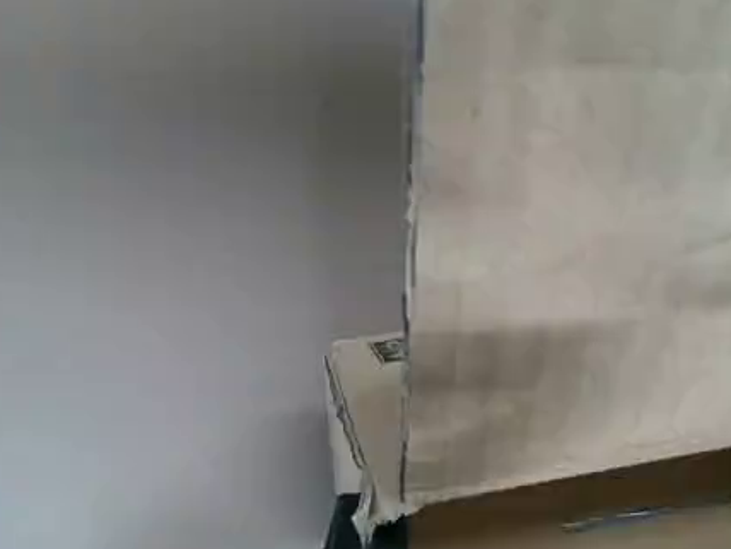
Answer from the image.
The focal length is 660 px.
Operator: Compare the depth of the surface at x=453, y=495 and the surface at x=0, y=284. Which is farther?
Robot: That's the surface at x=0, y=284.
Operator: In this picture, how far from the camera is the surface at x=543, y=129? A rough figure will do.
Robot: It's roughly 4 inches from the lens.
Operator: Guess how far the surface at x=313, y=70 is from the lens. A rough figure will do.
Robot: About 16 inches.
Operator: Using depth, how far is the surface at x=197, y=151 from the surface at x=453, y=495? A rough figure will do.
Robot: Somewhere around 13 inches.
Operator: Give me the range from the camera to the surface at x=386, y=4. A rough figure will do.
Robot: Roughly 16 inches from the viewpoint.
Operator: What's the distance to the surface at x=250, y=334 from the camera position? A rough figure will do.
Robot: The camera is 17 inches from the surface at x=250, y=334.
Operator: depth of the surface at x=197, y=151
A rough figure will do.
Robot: Looks like 17 inches.
